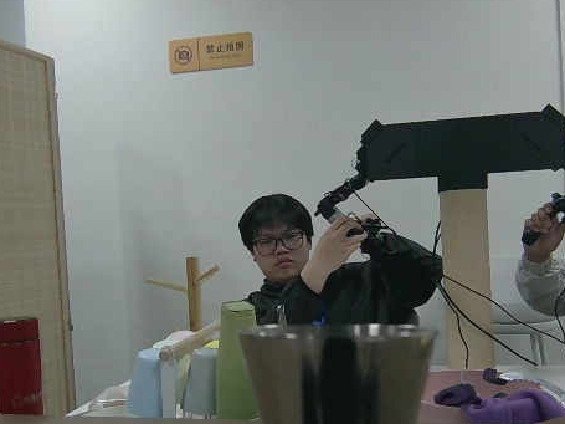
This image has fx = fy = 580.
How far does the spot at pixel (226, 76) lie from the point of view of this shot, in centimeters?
Its depth is about 267.1 cm.
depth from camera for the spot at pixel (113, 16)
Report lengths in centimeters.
About 278.9 cm from the camera.
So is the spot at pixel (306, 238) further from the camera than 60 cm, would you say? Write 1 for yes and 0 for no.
1
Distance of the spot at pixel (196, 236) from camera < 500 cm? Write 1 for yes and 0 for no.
1
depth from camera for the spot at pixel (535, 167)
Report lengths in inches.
Somewhere near 46.4 in.
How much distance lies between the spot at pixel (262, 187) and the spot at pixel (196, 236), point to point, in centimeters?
Around 38.4 cm, point to point.
